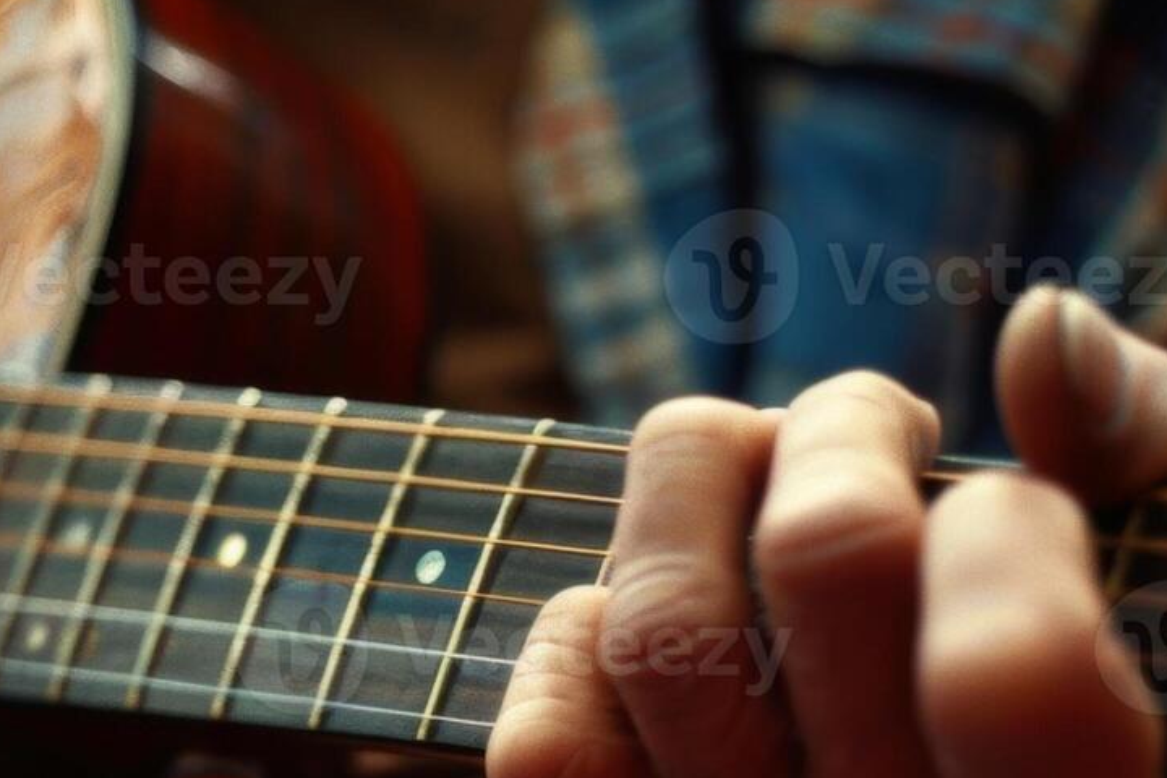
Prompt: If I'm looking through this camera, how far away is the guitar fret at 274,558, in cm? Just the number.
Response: 35.7

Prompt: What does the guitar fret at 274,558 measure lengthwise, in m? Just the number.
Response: 0.052

